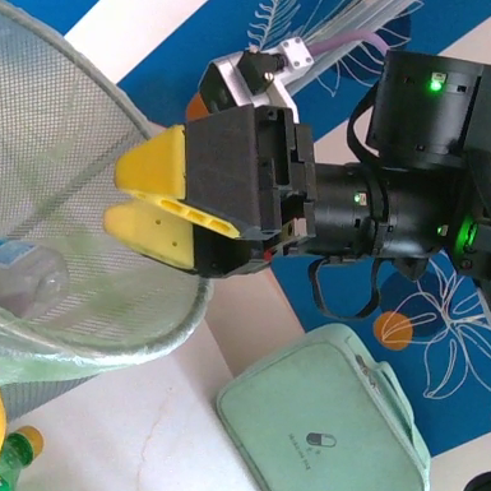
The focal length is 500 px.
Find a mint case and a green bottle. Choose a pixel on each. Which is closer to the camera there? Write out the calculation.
Mint case: pixel (319, 418), depth ~ 67.9 cm
Green bottle: pixel (22, 447), depth ~ 42.9 cm
Compare the depths: 42.9 < 67.9
Answer: green bottle
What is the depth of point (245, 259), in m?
0.28
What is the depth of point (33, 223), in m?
0.44
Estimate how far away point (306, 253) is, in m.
0.28
